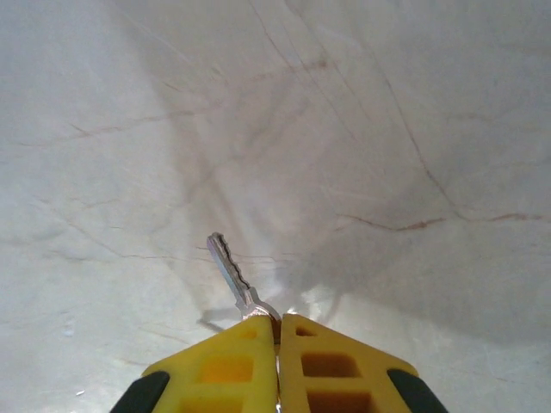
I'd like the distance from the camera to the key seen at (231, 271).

Approx. 120 mm.

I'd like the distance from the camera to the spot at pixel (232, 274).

Approx. 120 mm.

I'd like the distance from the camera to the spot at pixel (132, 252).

Approx. 136 mm.

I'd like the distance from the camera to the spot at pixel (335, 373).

Approx. 73 mm.

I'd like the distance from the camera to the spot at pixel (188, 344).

Approx. 135 mm.

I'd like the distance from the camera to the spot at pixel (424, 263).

Approx. 98 mm.

